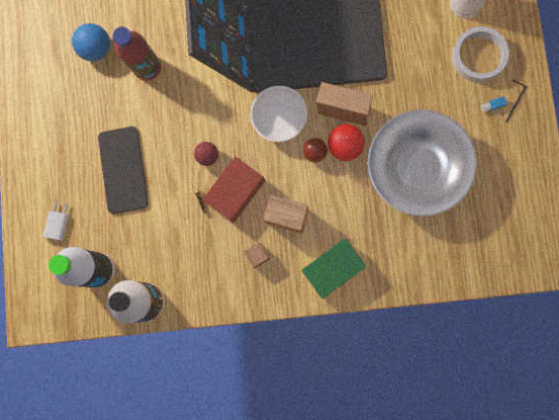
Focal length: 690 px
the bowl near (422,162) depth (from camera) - 118.6 cm.
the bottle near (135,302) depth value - 107.3 cm.
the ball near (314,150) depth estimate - 116.6 cm.
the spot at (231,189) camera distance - 117.1 cm.
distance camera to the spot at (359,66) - 121.0 cm.
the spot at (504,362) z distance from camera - 180.0 cm.
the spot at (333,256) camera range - 114.4 cm.
